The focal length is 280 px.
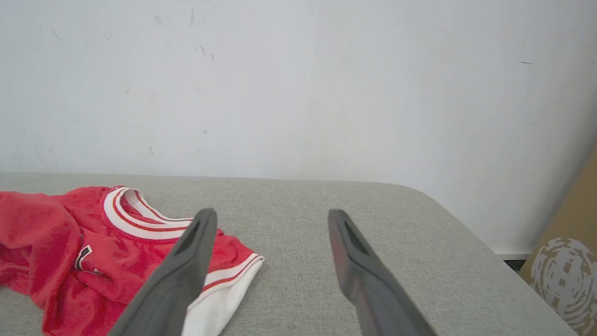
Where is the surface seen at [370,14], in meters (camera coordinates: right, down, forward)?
(0.134, -0.288, 0.553)

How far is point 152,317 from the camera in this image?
0.201 ft

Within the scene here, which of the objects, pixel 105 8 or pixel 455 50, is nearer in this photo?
pixel 105 8

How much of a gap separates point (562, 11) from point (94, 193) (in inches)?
34.68

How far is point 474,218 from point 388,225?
51.3 cm

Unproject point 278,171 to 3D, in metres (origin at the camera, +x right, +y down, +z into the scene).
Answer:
(-0.049, 0.010, 0.669)

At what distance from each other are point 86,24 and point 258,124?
0.376m

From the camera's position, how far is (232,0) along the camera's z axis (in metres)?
0.517

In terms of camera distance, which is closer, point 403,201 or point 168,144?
point 403,201

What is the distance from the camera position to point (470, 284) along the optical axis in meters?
0.315

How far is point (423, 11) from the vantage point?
0.560m

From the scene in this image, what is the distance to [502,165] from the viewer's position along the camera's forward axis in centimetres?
71.5

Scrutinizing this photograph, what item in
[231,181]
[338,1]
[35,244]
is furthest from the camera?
[338,1]

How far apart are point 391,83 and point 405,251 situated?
15.19 inches

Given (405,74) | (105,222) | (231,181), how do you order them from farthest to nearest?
1. (405,74)
2. (231,181)
3. (105,222)

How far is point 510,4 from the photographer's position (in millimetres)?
569

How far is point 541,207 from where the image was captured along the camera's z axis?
78.2 cm

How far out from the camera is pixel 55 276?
0.206 meters

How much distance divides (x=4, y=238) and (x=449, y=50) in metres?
0.736

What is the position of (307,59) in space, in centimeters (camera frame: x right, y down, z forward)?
(1.5, -21.5, 57.3)

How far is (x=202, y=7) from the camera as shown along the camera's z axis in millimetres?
515

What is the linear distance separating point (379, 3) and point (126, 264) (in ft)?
1.921
